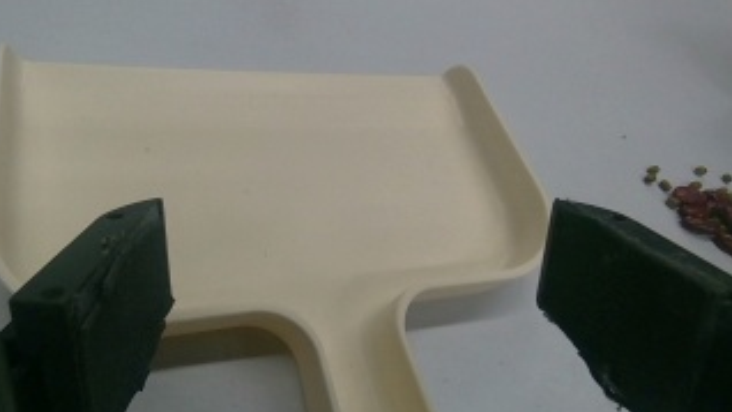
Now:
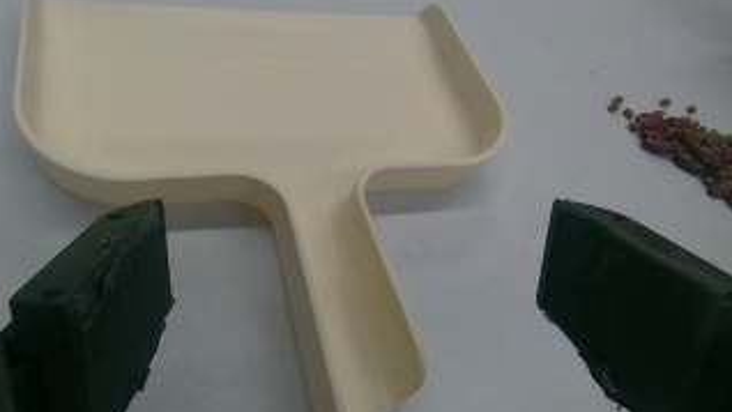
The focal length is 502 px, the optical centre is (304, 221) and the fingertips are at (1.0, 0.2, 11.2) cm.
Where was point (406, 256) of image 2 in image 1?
[445, 382]
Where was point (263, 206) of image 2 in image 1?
[284, 334]
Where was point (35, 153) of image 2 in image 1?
[7, 287]
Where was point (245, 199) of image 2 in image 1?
[261, 326]
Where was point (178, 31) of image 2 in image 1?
[177, 99]
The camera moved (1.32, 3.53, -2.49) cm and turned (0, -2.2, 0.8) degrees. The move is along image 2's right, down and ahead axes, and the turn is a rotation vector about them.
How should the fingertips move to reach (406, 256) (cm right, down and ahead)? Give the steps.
Match in image 1: (445, 382)
Lens distortion: small
Without the rotation = (445, 382) rotated by (0, 2.2, -0.8) degrees = (468, 382)
Disparity in y = 382 − 256 = 126 px
Pixels from centre = 382 − 221 = 161 px
Depth = (focal length × move down − pixels from centre × move ahead) ÷ disparity = (502 × 3.53 − 161 × (-2.49)) ÷ 126 = (1772.06 − (-400.89)) ÷ 126 = 2172.95 ÷ 126 = 17.2 cm
Right of the camera = (x − centre x) × depth ÷ focal length = (406 − 304) × 17.2 ÷ 502 = 3.5 cm
Down from the camera = (y − centre y) × depth ÷ focal length = (256 − 221) × 17.2 ÷ 502 = 1.2 cm
Offset = (right, down, depth) − fingertips = (3.5, 1.2, 17.2) − (1.0, 0.2, 11.2) = (2.5, 1.0, 6.0) cm
Between the fingers? no
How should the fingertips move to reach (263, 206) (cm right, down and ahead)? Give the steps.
Match in image 1: (284, 334)
Lens distortion: small
Without the rotation = (284, 334) rotated by (0, 2.2, -0.8) degrees = (305, 334)
Disparity in y = 334 − 206 = 128 px
Pixels from centre = 334 − 221 = 113 px
Depth = (focal length × move down − pixels from centre × move ahead) ÷ disparity = (502 × 3.53 − 113 × (-2.49)) ÷ 128 = (1772.06 − (-281.37)) ÷ 128 = 2053.43 ÷ 128 = 16.0 cm
Right of the camera = (x − centre x) × depth ÷ focal length = (263 − 304) × 16.0 ÷ 502 = -1.3 cm
Down from the camera = (y − centre y) × depth ÷ focal length = (206 − 221) × 16.0 ÷ 502 = -0.5 cm
Offset = (right, down, depth) − fingertips = (-1.3, -0.5, 16.0) − (1.0, 0.2, 11.2) = (-2.3, -0.7, 4.8) cm
Between the fingers? no
